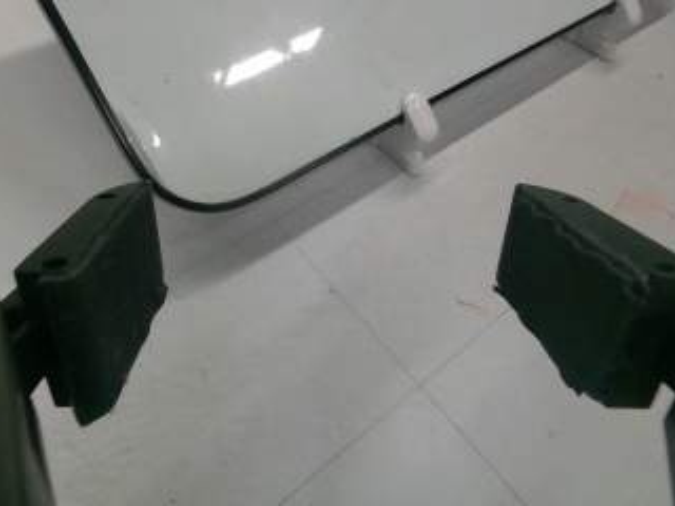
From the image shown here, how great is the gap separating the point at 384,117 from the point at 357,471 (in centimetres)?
13.9

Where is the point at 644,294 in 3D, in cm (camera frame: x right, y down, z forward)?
(4.7, 0.6, 7.4)

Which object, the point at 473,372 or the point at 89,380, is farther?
the point at 473,372

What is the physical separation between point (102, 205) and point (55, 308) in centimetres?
2.7

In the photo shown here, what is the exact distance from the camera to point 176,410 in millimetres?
153

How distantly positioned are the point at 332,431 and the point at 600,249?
0.353 ft

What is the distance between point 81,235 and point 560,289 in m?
0.089

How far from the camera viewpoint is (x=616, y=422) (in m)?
0.172

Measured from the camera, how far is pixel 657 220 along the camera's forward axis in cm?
22.7

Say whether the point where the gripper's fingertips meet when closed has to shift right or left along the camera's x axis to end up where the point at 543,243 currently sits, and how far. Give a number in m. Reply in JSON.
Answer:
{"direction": "right", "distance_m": 0.044}

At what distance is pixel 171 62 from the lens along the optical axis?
15.5 cm

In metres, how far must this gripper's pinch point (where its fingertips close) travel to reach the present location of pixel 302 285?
0.081

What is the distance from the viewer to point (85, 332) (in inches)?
2.76

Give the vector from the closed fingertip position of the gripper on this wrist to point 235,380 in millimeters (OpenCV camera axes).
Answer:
(-33, 50, 54)

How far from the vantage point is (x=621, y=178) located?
240mm

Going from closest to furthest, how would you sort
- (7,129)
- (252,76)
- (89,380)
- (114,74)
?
(89,380), (114,74), (252,76), (7,129)

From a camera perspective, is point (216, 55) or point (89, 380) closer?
point (89, 380)

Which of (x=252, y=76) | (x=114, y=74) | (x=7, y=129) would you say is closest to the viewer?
(x=114, y=74)

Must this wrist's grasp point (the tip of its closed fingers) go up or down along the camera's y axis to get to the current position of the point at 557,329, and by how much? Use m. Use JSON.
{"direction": "down", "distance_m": 0.019}

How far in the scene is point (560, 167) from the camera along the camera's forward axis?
9.43 inches

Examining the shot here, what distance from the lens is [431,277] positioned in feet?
0.641

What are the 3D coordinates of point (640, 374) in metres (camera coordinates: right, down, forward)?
(0.050, 0.020, 0.079)

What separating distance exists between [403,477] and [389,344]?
0.046 meters

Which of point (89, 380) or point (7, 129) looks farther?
point (7, 129)

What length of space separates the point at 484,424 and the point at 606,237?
0.103 metres

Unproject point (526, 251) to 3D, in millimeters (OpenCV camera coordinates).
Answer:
(39, 0, 99)

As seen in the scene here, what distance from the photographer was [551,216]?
0.092 meters
